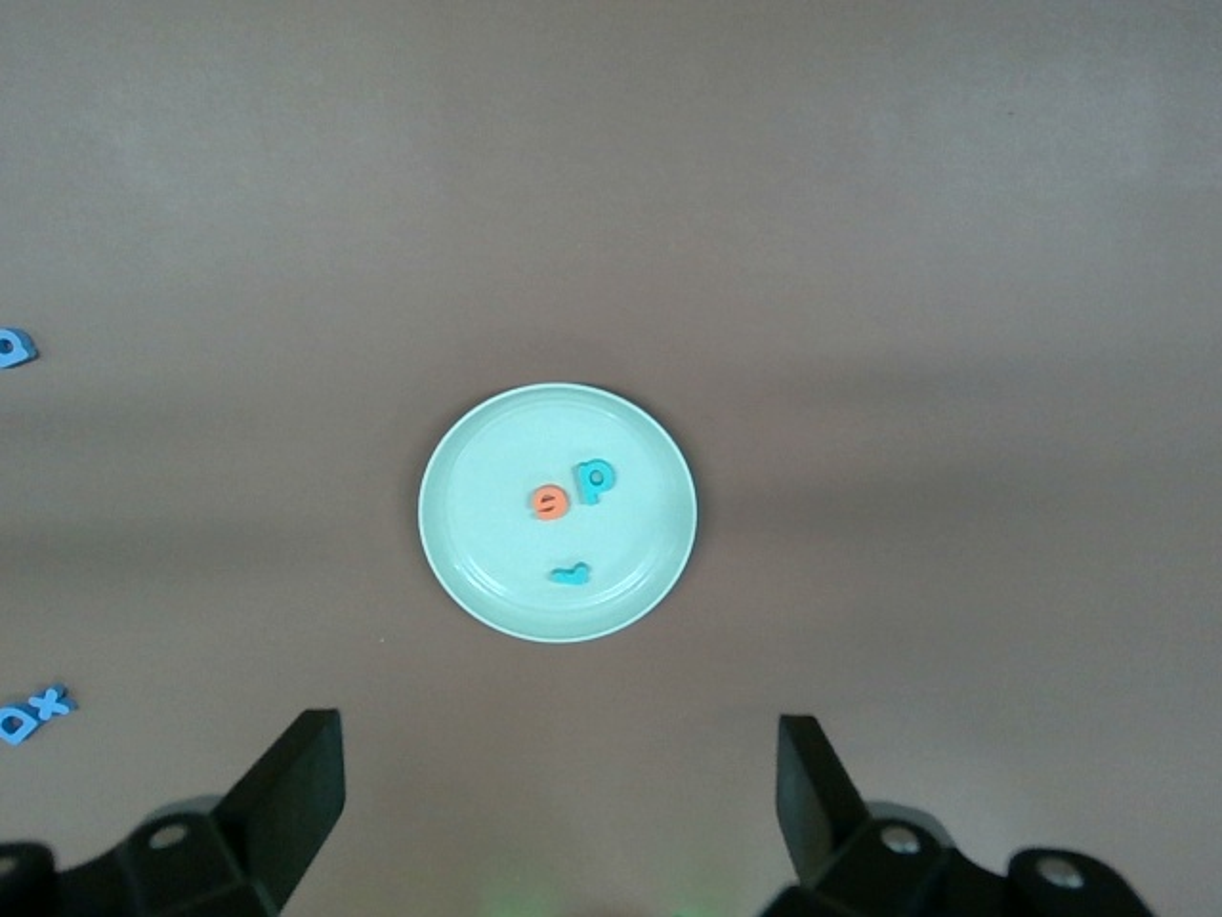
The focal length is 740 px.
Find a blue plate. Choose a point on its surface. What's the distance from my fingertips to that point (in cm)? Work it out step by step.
Where the fingertips would meet: at (566, 730), depth ≈ 16.4 cm
Blue plate: at (558, 495), depth ≈ 54.4 cm
Forward = object depth - fingertip depth = 54.4 - 16.4 = 38.0 cm
Right of the fingertips ≈ -3.1 cm
Down from the fingertips ≈ -3.5 cm
Total distance = √(forward² + right² + down²) = √(38.0² + (-3.1)² + (-3.5)²) = 38.3 cm
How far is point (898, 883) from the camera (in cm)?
9.6
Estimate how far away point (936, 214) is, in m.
0.503
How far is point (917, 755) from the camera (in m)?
0.629
